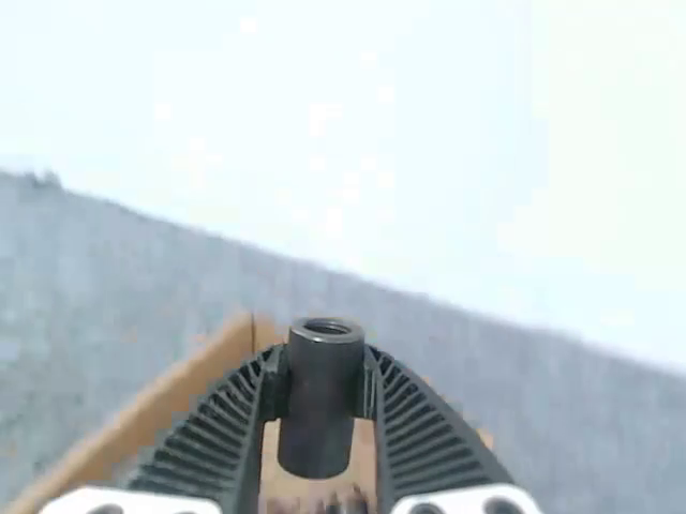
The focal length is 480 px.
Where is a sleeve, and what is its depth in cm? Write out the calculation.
Location: (319, 412)
Endpoints: (288, 395), (360, 401)
Span in pixels = sqrt((360 - 288)^2 + (401 - 395)^2) = 72 px
Physical span: about 1.8 cm
Distance = focal length * physical span / span in pixels = 480 * 1.8 / 72 = 12.0 cm
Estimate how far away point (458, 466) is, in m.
0.082
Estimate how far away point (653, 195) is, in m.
0.334
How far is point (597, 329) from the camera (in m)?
0.390
